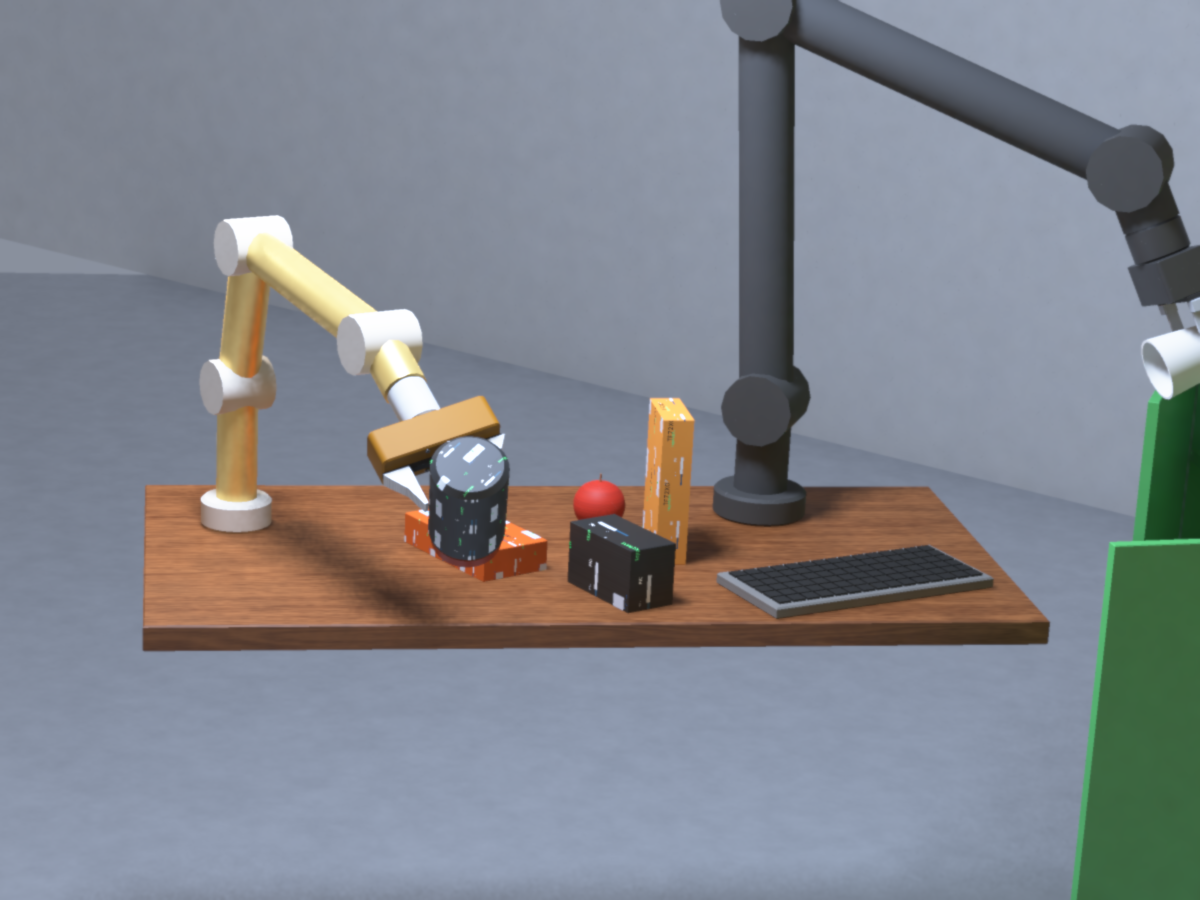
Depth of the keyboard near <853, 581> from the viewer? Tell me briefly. It's about 3.13 meters away.
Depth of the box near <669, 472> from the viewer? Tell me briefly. It's about 3.17 meters away.
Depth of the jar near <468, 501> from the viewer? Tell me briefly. It's about 2.73 meters away.
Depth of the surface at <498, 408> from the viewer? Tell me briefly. It's about 6.47 meters away.
